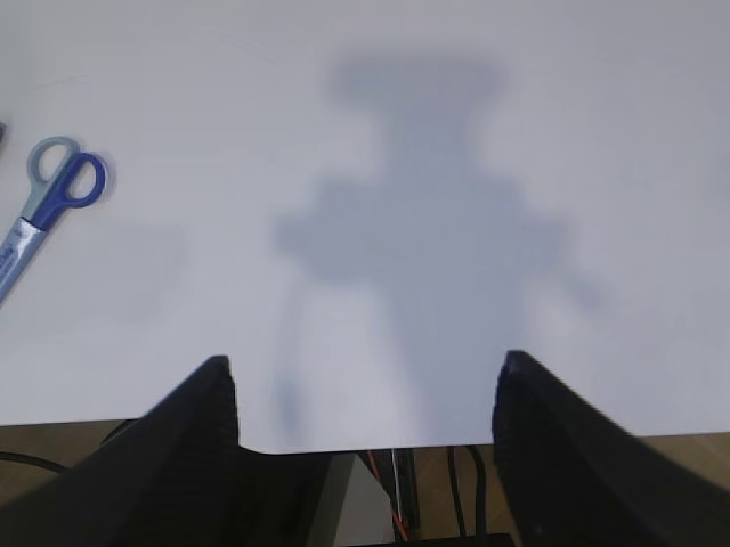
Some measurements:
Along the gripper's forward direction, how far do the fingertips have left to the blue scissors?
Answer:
roughly 23.0cm
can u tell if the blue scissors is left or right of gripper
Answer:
left
